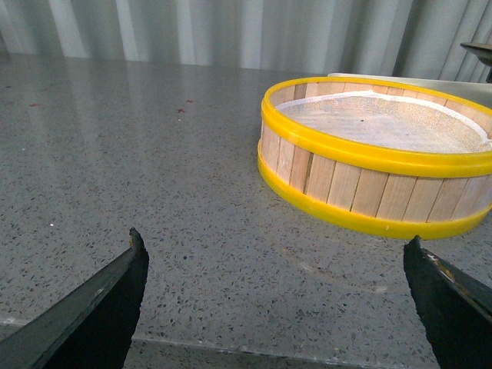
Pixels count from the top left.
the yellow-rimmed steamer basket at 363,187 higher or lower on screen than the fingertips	higher
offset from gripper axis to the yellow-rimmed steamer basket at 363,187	right by 7 centimeters; down by 4 centimeters
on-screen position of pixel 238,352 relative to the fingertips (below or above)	below
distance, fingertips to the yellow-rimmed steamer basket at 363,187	13 centimeters
